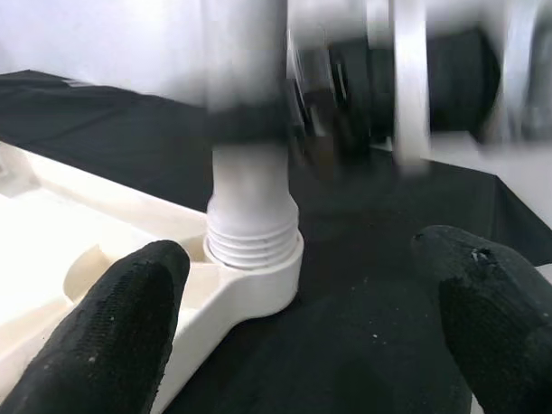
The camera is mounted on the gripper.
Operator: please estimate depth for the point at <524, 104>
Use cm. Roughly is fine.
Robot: 12 cm
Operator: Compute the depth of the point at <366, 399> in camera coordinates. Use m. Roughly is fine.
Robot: 0.17 m
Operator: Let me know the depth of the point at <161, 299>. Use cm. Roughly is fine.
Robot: 8 cm
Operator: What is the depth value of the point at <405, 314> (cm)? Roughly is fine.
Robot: 21 cm
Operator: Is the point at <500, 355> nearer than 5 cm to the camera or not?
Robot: No
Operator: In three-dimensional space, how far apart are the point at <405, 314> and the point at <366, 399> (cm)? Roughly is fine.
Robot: 6 cm
